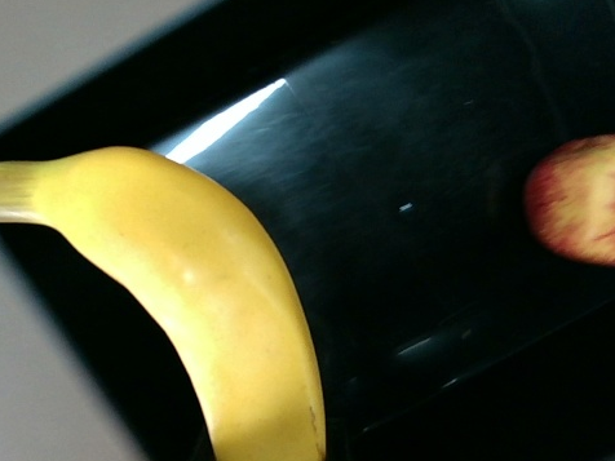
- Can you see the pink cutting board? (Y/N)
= N
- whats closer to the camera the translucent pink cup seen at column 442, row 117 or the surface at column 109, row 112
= no translucent pink cup in view
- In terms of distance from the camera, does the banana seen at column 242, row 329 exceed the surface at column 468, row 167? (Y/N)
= N
